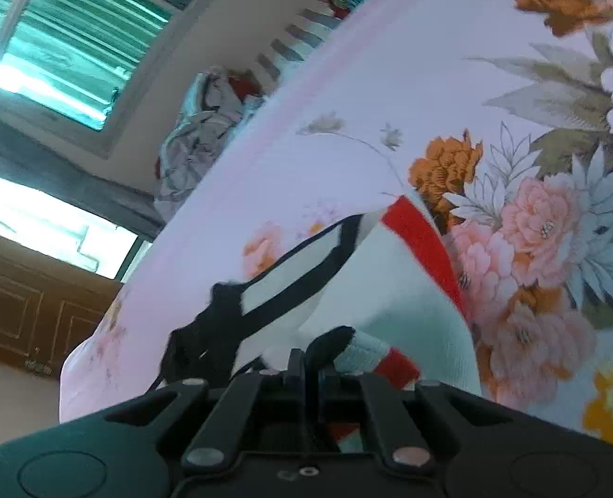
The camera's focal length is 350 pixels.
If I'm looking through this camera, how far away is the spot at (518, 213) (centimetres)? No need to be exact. roughly 16 centimetres
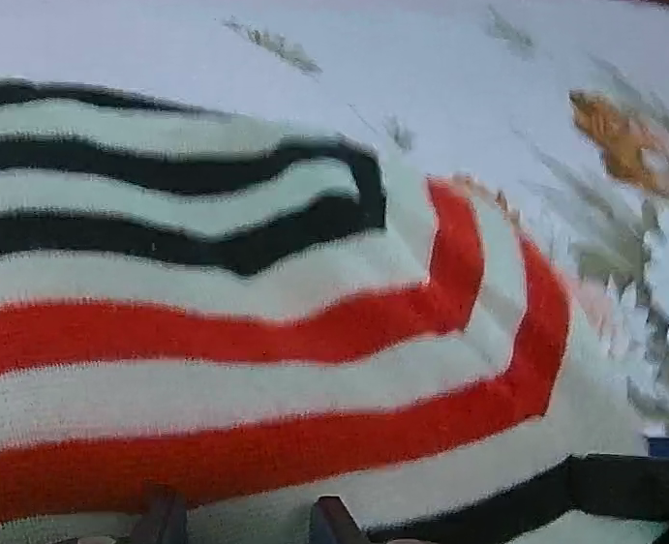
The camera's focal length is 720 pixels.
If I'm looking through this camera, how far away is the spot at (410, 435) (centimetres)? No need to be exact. roughly 18 centimetres
